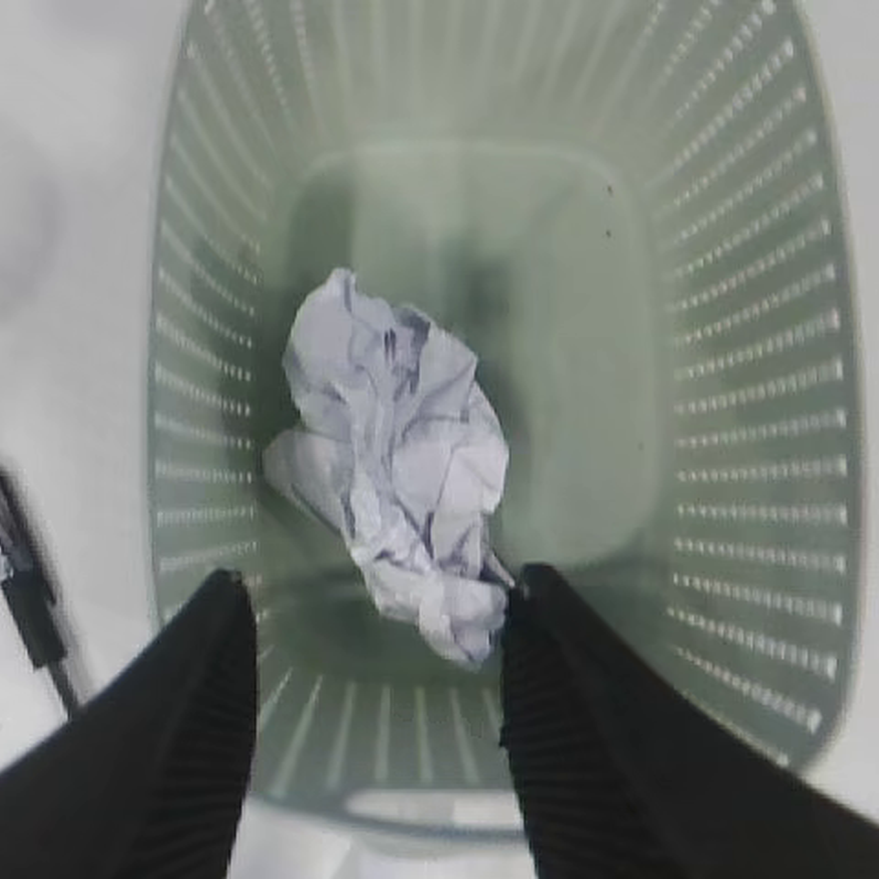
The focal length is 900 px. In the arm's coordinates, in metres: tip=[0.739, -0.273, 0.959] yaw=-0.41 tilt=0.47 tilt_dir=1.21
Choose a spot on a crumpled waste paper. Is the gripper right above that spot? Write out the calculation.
Crumpled waste paper: at (398, 464)
Where the gripper would land: (377, 527)
Error right in the picture: about 0.005 m
Error up in the picture: about 0.015 m
Picture right, in the arm's axes = (cos(yaw), sin(yaw)) = (cos(-0.41), sin(-0.41)) = (0.917, -0.399)
Picture up, in the arm's axes = (-sin(yaw), cos(yaw)) = (0.399, 0.917)
Move = error right * picture right + error up * picture up = 0.005 * (0.917, -0.399) + 0.015 * (0.399, 0.917) = (0.011, 0.012) m
Target = tip + move = (0.739, -0.273) + (0.011, 0.012) = (0.750, -0.261) m
Length of the move = sqrt(0.011^2 + 0.012^2) = 0.016 m
Lined up (within 0.02 m)? 0.016 < 0.02, so yes
